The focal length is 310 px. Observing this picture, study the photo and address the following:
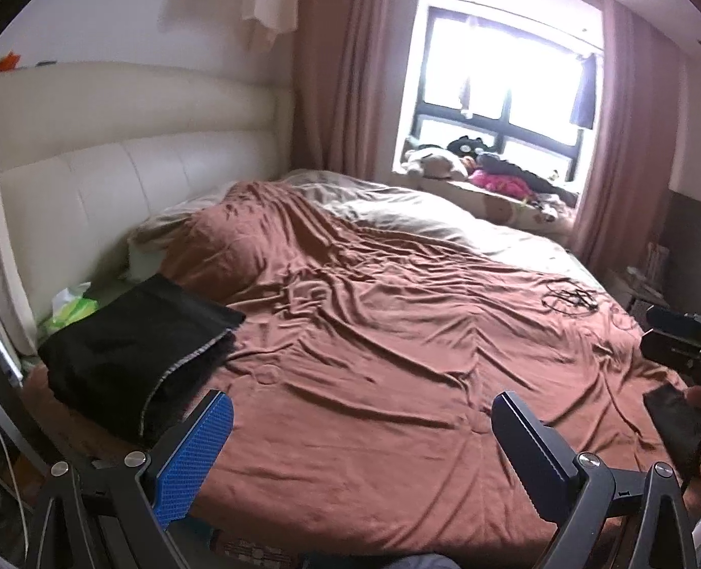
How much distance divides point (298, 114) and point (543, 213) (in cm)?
153.1

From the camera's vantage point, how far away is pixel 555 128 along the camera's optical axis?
153.4 centimetres

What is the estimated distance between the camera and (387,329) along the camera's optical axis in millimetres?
670

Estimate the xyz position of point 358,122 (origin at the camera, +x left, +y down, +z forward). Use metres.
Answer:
(-0.039, -0.899, 1.570)

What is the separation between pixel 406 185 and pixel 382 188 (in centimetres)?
28.9

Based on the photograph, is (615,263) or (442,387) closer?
(442,387)

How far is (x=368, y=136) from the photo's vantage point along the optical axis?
161.5cm

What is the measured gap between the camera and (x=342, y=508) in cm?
29.9

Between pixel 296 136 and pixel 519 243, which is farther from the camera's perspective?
pixel 296 136

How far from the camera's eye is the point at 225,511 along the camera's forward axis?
28.4cm

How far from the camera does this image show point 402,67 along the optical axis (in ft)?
4.614

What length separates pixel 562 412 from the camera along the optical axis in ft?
1.556

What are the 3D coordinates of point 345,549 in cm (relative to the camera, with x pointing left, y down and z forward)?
(0.8, 30.8, 26.7)

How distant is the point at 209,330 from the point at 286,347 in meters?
0.172

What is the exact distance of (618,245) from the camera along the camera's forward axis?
1.329 metres

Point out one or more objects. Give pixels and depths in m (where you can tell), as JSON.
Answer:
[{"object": "tall cream headboard", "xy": [128, 152], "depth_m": 0.675}, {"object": "black pants", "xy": [138, 350], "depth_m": 0.358}, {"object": "bright window", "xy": [504, 101]}, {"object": "green tissue pack", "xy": [72, 304]}]

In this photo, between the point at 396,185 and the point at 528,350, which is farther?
the point at 396,185

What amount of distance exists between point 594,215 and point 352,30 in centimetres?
170.1
